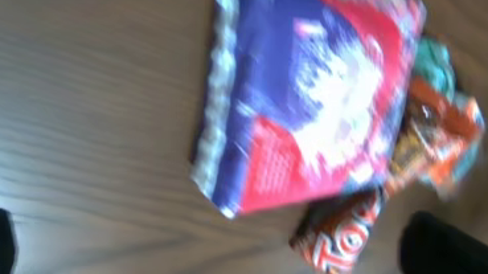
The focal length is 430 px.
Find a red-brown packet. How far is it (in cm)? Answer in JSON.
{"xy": [328, 240], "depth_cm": 32.1}
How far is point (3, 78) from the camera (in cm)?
21.6
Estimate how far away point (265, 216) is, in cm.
32.5
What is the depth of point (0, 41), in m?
0.211
